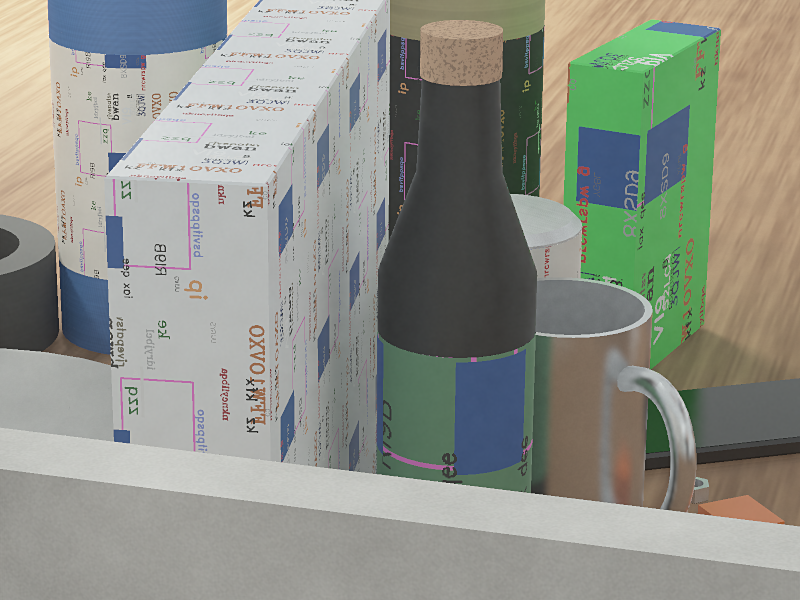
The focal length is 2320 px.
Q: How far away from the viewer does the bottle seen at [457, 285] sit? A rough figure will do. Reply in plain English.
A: The bottle seen at [457, 285] appears at a camera distance of 84 cm.
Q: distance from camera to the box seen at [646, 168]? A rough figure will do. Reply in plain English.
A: The estimated depth of the box seen at [646, 168] from the camera is 110 cm.
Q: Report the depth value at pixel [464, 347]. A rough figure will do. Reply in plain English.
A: In this image, the depth of pixel [464, 347] is roughly 85 cm.
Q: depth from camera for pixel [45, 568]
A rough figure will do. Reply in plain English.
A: The range from the camera to pixel [45, 568] is 49 cm.
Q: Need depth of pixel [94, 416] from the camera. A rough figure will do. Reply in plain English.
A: The depth of pixel [94, 416] is 106 cm.
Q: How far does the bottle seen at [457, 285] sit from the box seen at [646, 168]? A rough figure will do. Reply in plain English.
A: The actual distance between the box seen at [646, 168] and the bottle seen at [457, 285] is close to 28 cm.
